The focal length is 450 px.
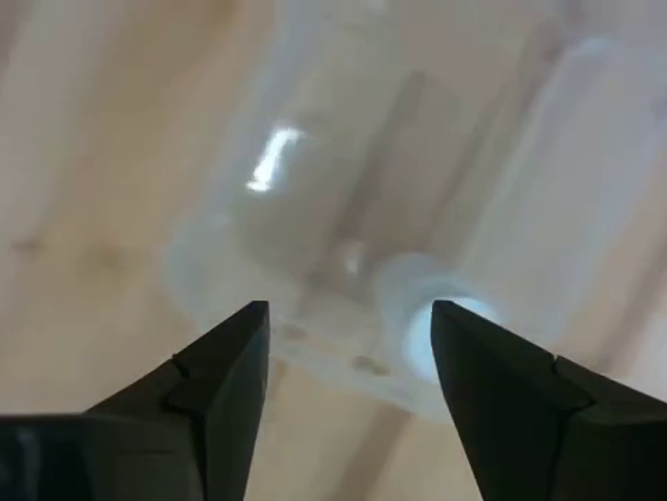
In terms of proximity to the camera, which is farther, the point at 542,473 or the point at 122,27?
the point at 122,27

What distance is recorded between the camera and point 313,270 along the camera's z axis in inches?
9.15

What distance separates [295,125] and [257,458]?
0.180 meters

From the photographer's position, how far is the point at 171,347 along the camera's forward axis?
235 mm

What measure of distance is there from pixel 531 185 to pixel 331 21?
0.127m

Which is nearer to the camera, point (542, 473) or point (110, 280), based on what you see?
point (542, 473)

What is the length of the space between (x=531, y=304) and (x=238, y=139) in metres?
0.174

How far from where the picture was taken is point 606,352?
25.0cm

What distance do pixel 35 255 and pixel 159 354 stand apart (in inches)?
3.14

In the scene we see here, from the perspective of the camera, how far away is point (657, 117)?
0.229m

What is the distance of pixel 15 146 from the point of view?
212 mm

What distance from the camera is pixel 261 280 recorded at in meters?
0.232

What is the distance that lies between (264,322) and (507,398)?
4.8 cm

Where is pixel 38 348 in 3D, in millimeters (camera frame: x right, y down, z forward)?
(-155, 52, 231)

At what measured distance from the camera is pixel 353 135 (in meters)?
0.221

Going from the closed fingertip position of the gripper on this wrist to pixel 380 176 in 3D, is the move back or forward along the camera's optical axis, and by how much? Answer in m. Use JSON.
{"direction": "forward", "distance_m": 0.116}

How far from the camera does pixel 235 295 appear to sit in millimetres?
232

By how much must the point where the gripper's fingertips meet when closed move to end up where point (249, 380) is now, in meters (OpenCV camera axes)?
(-0.022, 0.006, -0.027)

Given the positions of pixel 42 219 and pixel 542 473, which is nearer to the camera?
pixel 542 473

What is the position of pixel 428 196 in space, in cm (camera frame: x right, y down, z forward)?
(4.7, -2.7, 22.9)

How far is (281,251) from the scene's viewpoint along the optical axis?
230mm

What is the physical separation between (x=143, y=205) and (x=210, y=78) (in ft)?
0.229

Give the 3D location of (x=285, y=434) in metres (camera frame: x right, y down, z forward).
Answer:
(-0.027, 0.101, 0.248)

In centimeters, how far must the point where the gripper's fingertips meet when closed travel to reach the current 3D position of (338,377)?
14.3

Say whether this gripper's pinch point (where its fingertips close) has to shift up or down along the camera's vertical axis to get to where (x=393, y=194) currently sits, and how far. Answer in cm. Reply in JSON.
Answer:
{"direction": "up", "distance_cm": 4.6}
